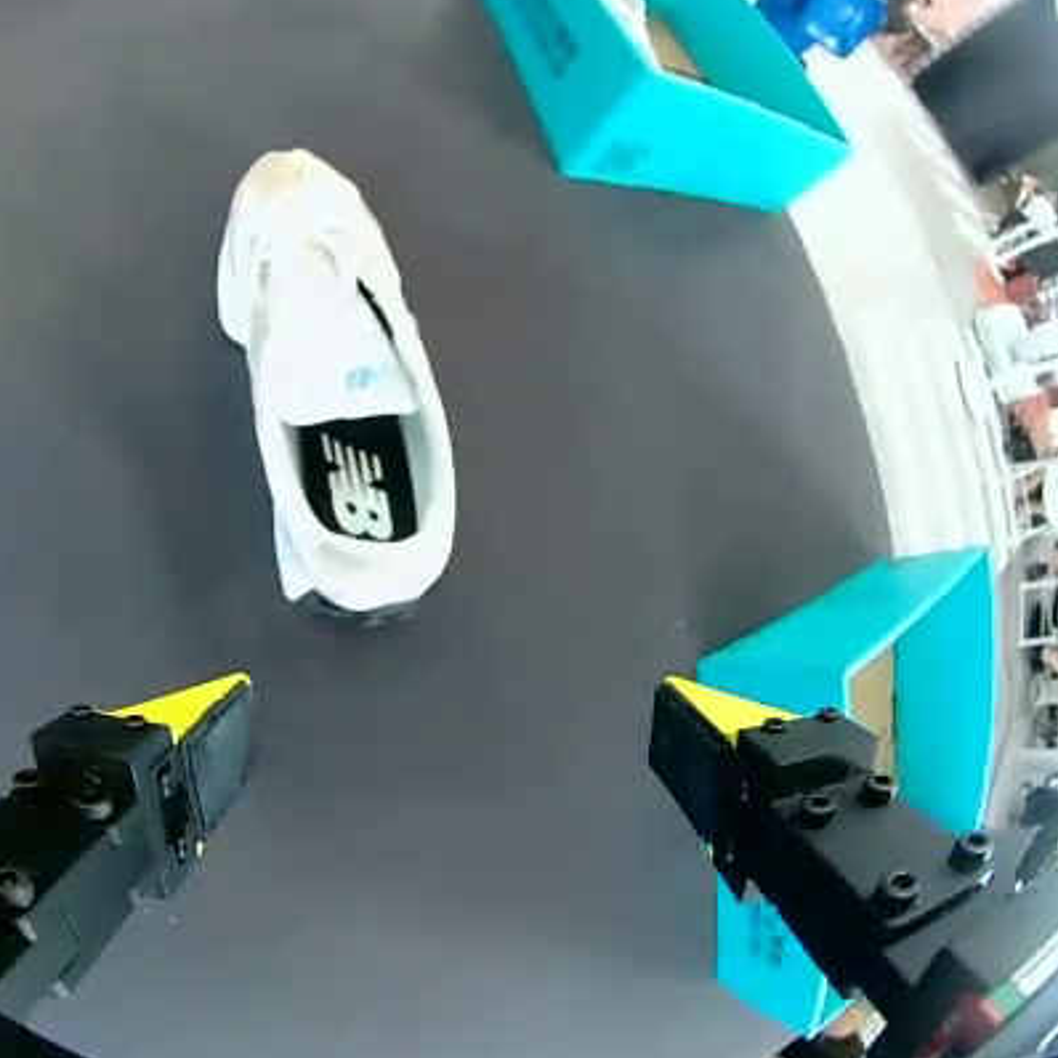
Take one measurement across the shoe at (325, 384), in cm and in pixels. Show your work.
True size ≈ 8.4 cm
Opposite edges: (254, 401), (430, 361)
Size in pixels = √((430 - 254)² + (401 - 361)²) = 180 px
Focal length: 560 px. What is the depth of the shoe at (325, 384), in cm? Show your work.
Distance = focal length · true size / size in pixels = 560 · 8.4 / 180 = 26.1 cm
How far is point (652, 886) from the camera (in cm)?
34.0
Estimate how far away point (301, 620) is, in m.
0.310
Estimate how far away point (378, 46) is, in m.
0.404
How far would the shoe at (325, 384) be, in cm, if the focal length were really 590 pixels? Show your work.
Distance = focal length · true size / size in pixels = 590 · 8.4 / 180 = 27.5 cm
